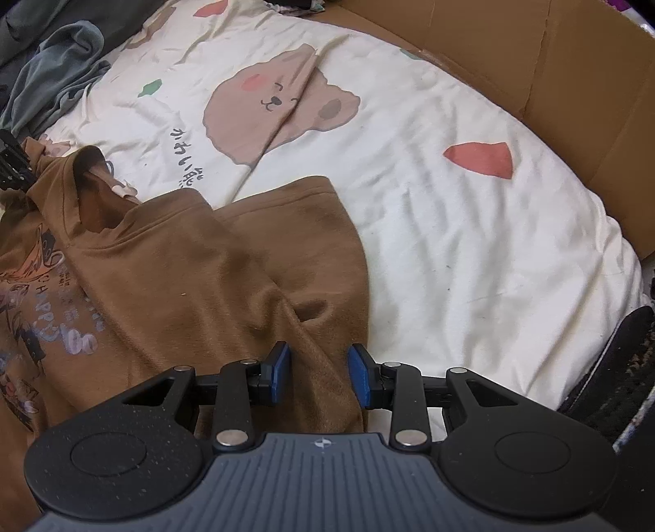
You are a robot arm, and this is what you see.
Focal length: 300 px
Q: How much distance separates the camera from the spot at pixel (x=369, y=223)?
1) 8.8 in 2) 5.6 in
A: 1
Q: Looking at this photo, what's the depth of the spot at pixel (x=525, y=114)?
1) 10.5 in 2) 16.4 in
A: 1
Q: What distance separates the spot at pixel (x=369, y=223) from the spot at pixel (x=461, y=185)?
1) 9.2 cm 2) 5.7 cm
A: 1
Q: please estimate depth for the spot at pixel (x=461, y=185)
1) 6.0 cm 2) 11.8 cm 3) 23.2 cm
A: 3
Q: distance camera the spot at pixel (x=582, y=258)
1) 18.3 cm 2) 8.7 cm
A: 1
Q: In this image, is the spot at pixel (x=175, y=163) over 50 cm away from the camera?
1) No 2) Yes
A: 1
